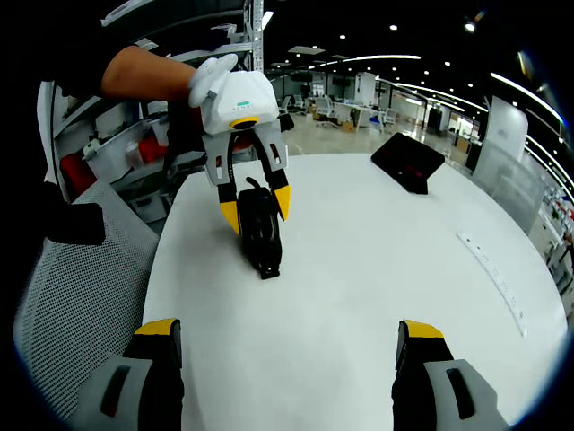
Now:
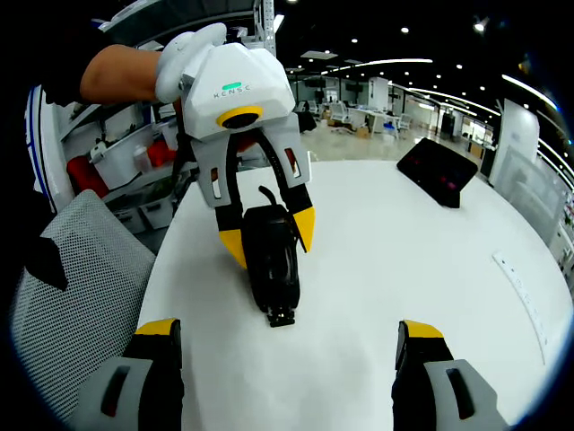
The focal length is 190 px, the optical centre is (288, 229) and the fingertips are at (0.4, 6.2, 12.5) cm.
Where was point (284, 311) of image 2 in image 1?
[271, 266]
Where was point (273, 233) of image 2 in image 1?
[260, 204]
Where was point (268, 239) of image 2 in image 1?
[257, 209]
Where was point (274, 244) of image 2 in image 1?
[261, 211]
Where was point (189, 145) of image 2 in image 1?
[197, 139]
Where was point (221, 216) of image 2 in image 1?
[222, 192]
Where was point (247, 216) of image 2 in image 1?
[240, 196]
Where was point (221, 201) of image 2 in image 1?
[222, 180]
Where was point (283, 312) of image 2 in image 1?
[271, 266]
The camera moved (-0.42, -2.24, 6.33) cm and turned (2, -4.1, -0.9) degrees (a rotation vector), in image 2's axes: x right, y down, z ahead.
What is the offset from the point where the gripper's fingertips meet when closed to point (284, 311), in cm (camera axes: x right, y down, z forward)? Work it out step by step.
Match in image 1: (271, 266)
Lens distortion: too large to triangulate
Estimated depth ≈ 16.4 cm
Right of the camera ≈ -0.4 cm
Down from the camera ≈ 7.6 cm
From the fingertips = (right, down, depth) − fingertips = (-0.4, 7.6, 16.4) − (0.4, 6.2, 12.5) = (-0.8, 1.4, 3.9) cm
Would closing now pinch that exact spot? no
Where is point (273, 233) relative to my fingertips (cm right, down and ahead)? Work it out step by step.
Match in image 1: (260, 204)
Lens distortion: small
With the camera's turn undone = (260, 204) rotated by (-2, 4.1, 0.9) degrees = (274, 211)
Disparity in y = 211 − 233 = -22 px
Pixels from centre = 211 − 229 = -18 px
Depth = (focal length × move down − pixels from centre × move ahead) / disparity = (190 × (-2.24) − (-18) × 6.33) / (-22) = (-425.6 − (-113.94)) / (-22) = -311.66 / (-22) = 14.2 cm
Right of the camera = (x − centre x) × depth / focal length = (273 − 288) × 14.2 / 190 = -1.1 cm
Down from the camera = (y − centre y) × depth / focal length = (233 − 229) × 14.2 / 190 = 0.3 cm
From the fingertips = (right, down, depth) − fingertips = (-1.1, 0.3, 14.2) − (0.4, 6.2, 12.5) = (-1.5, -5.9, 1.7) cm
Would closing now pinch that exact spot? no
